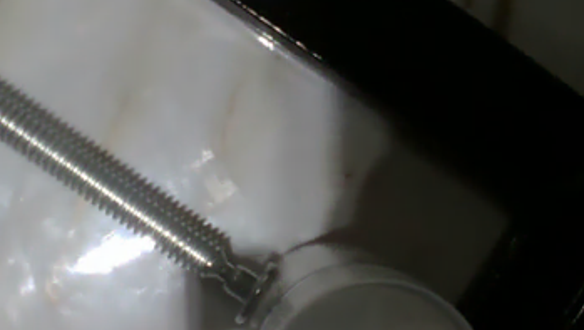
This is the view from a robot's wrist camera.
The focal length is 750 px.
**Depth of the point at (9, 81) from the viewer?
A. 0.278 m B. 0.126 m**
A

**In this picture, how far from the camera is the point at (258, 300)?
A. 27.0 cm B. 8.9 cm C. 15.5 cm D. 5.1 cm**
A

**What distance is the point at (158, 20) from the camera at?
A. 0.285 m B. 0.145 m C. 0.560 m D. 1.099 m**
A

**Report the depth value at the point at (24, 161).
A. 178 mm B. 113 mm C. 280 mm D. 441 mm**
C

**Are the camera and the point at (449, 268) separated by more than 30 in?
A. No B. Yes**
A

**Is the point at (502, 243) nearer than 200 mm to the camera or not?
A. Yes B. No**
B

